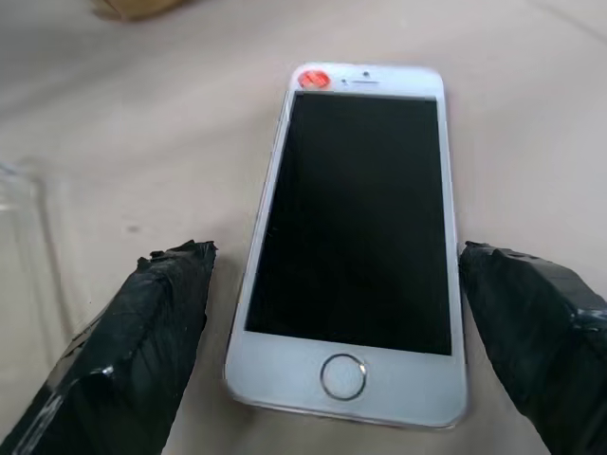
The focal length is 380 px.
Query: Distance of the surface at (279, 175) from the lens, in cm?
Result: I'd estimate 11.4 cm.
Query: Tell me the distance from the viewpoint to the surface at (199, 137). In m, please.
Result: Roughly 0.130 m.
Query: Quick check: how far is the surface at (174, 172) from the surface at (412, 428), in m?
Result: I'd say 0.100 m.
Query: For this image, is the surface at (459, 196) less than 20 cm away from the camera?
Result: Yes.
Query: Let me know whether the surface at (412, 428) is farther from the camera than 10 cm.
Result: No.
